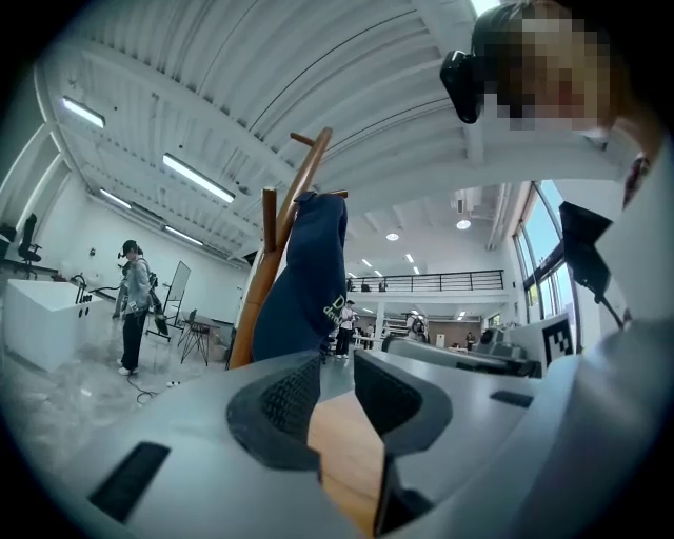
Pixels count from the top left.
What is the direct line distance between the surface at (294, 124) and the surface at (403, 254)? The surface at (403, 254) lies at a distance from the surface at (294, 124) of about 6.59 meters.
Using depth, how far is the surface at (460, 201) from the surface at (418, 204)? The real-world distance between the surface at (460, 201) and the surface at (418, 204) is approximately 1.32 meters.
whether the surface at (294, 124) is farther from the viewer than the surface at (222, 297) no
What's nearer the camera in this picture, the surface at (418, 204) or the surface at (403, 254)? For the surface at (418, 204) versus the surface at (403, 254), closer to the camera is the surface at (418, 204).
camera to the surface at (236, 213) distance pls The distance between the lens and the surface at (236, 213) is 2.86 meters.
Depth-wise, which is further back, the surface at (460, 201) or the surface at (372, 256)? Of the surface at (460, 201) and the surface at (372, 256), the one sitting further away is the surface at (372, 256).
What is the direct line distance between the surface at (222, 297) and the surface at (236, 213)? Going straight from the surface at (222, 297) to the surface at (236, 213) covers 4.07 meters.
